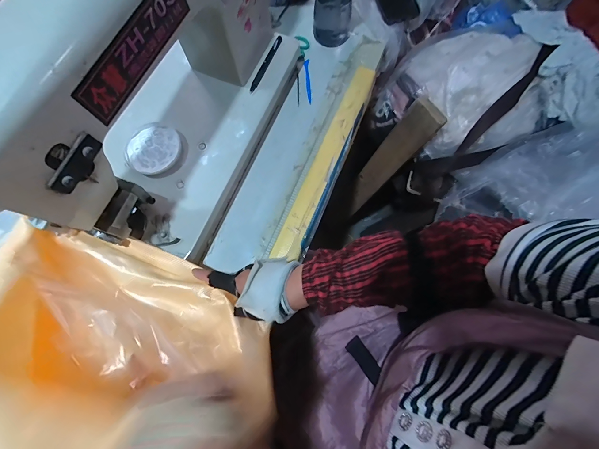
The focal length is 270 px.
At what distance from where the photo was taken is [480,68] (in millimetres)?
575

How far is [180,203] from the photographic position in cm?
42.6

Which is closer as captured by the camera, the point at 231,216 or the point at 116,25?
the point at 116,25

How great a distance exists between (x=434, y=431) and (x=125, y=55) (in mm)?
428

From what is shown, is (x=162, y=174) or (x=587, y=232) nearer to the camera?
(x=587, y=232)

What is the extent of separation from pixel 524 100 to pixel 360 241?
0.515 meters

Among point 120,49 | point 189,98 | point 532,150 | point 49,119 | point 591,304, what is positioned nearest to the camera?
point 591,304

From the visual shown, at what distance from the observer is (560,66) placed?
1.723 feet

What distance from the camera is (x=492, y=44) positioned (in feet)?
1.926

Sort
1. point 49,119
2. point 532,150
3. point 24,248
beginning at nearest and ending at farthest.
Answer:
point 49,119 → point 24,248 → point 532,150

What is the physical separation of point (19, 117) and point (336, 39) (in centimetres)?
54.4

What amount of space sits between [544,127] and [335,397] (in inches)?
26.36

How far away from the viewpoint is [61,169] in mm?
241

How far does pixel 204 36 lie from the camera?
1.311 feet

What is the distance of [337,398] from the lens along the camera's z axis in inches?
15.69

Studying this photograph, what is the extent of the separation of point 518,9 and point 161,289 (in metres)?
0.939

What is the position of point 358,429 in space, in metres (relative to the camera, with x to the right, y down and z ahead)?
(0.078, 0.270, 0.358)

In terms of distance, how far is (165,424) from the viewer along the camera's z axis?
0.167m

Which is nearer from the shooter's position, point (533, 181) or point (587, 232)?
point (587, 232)

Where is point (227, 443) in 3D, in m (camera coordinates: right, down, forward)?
(-0.044, 0.133, 0.163)

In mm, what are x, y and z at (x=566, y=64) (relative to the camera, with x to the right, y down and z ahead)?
(500, -301, 516)

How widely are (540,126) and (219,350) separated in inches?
29.31

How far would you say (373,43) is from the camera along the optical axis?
1.814 feet
